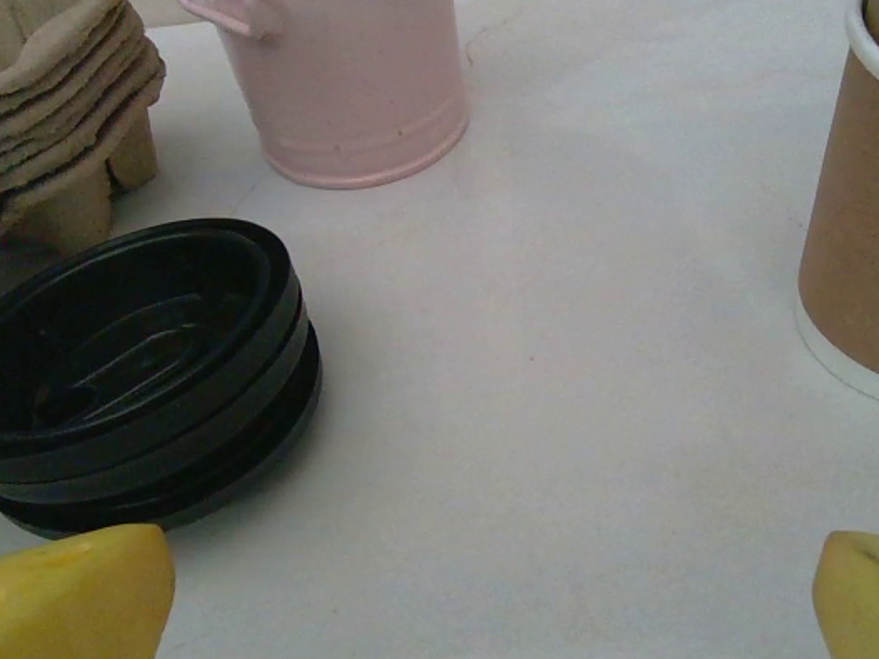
[request] lateral offset of the pink cup at pixel (334, 17) from the end effector's fingertips. (Unit: cm)
[reply] 5.2cm to the left
[request] How much farther forward along the gripper's pointing direction is the pink cup at pixel (334, 17) than the fingertips? (Unit: cm)
[reply] Around 16.4cm
[request] Is the pink cup at pixel (334, 17) higher or lower than the gripper's aim point in the wrist camera, and by what distance? (Unit: cm)
[reply] 6.7cm up
